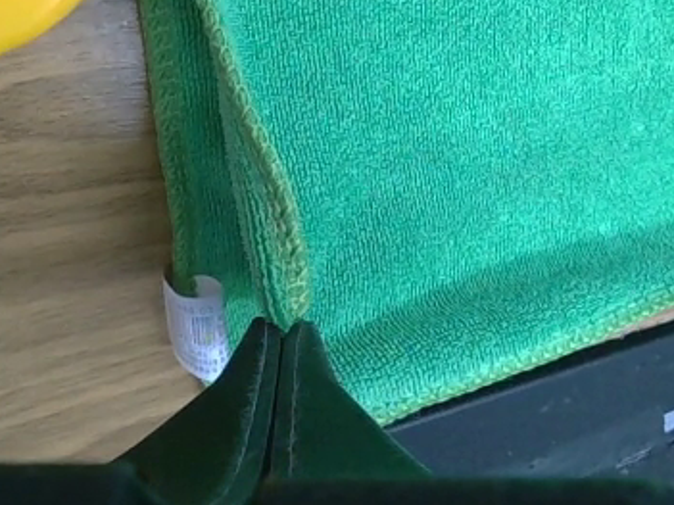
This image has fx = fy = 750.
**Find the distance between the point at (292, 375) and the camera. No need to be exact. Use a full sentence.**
In this image, the depth of the point at (292, 375) is roughly 11 centimetres.

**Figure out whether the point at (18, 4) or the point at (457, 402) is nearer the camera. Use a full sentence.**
Between the point at (18, 4) and the point at (457, 402), the nearer to the camera turns out to be the point at (18, 4).

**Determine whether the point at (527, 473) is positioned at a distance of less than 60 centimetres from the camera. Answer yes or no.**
Yes

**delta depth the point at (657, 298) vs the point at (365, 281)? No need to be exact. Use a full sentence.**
The point at (657, 298) sits deeper in the scene than the point at (365, 281), by 4 centimetres.

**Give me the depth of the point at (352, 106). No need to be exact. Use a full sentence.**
From the viewpoint of this photo, the point at (352, 106) is 17 centimetres away.

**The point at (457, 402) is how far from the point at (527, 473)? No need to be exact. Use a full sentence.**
The real-world distance between the point at (527, 473) and the point at (457, 402) is approximately 6 centimetres.

